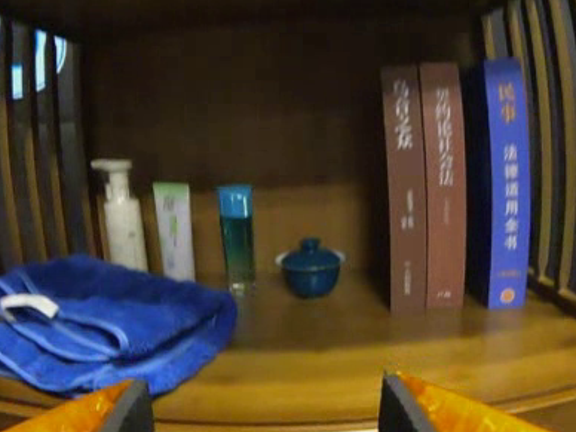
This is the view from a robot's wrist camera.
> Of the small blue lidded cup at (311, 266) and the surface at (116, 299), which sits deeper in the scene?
small blue lidded cup at (311, 266)
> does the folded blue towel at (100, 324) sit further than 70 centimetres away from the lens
No.
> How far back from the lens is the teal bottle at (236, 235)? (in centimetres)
54.2
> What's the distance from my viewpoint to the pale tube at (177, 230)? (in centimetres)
53.8
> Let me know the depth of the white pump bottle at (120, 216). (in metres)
0.540
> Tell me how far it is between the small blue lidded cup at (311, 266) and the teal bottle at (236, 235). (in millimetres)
95
